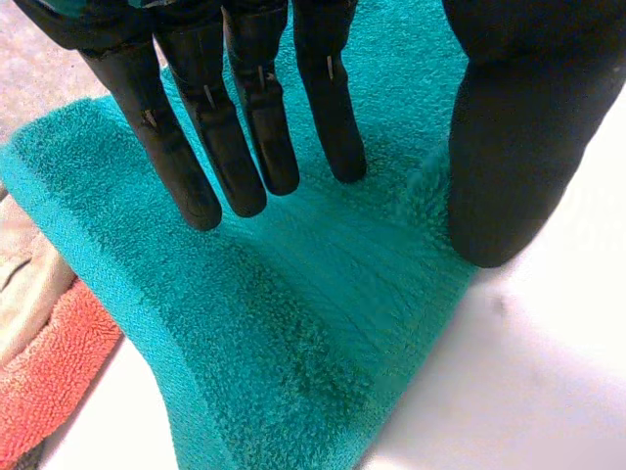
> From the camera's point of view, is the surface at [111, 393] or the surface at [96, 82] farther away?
the surface at [96, 82]
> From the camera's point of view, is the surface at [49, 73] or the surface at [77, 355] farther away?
the surface at [49, 73]
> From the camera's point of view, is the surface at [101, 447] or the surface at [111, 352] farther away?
the surface at [111, 352]
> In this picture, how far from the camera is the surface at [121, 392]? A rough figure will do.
~173 millimeters
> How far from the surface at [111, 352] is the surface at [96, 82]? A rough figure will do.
~500 millimeters
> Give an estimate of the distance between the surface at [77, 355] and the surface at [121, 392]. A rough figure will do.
~29 millimeters
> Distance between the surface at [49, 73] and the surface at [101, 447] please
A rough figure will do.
~535 millimeters
